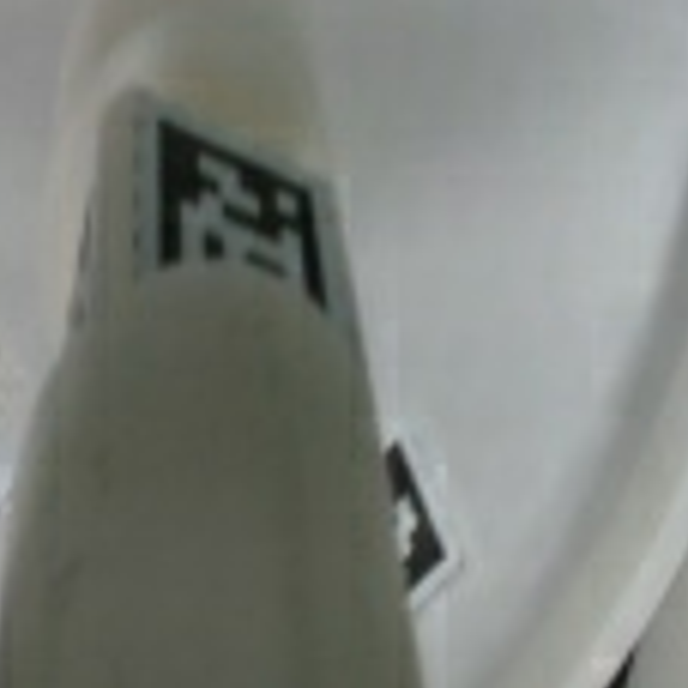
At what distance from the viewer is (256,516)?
8.1cm

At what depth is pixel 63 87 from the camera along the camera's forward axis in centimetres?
14.8

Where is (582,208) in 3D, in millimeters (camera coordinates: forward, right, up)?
(170, 41, 13)

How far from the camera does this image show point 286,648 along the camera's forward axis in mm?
75

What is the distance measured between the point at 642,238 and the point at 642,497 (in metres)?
0.028

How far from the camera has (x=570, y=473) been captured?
0.184 m

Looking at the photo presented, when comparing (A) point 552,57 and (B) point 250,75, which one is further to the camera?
(A) point 552,57

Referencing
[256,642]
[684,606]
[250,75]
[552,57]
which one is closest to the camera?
[256,642]

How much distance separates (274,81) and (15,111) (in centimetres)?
4.2

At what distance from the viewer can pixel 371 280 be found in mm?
168

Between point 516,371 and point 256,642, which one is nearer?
point 256,642

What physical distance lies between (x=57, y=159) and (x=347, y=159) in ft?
0.156

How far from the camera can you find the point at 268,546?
79mm

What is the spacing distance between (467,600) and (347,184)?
58 millimetres

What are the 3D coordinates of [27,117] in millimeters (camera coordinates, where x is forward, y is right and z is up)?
(149, -50, 20)

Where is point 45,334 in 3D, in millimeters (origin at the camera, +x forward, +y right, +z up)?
(160, -51, 1)

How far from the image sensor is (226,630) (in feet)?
0.244

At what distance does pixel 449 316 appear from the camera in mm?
172

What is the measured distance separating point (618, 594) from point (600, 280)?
34 millimetres

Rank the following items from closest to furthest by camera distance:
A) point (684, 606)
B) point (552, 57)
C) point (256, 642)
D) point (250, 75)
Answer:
point (256, 642), point (250, 75), point (552, 57), point (684, 606)

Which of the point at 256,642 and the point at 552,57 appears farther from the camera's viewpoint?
the point at 552,57

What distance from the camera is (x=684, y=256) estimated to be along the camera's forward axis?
0.565 ft

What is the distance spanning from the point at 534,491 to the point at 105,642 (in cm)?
12.3
